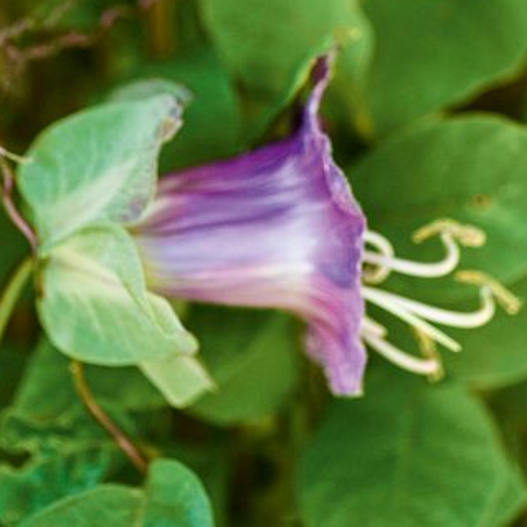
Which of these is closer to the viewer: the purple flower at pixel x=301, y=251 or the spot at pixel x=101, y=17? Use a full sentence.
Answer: Out of the purple flower at pixel x=301, y=251 and the spot at pixel x=101, y=17, closest to the camera is the purple flower at pixel x=301, y=251.
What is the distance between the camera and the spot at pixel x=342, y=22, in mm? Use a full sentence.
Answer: Relative to the camera, the spot at pixel x=342, y=22 sits at a depth of 448 millimeters.
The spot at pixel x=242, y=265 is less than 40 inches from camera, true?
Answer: Yes.
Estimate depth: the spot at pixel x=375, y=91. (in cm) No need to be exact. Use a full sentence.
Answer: The estimated depth of the spot at pixel x=375, y=91 from the camera is 47 centimeters.
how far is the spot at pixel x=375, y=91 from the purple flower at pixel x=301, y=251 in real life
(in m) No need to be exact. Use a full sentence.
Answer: Measured point to point, the purple flower at pixel x=301, y=251 and the spot at pixel x=375, y=91 are 0.07 meters apart.
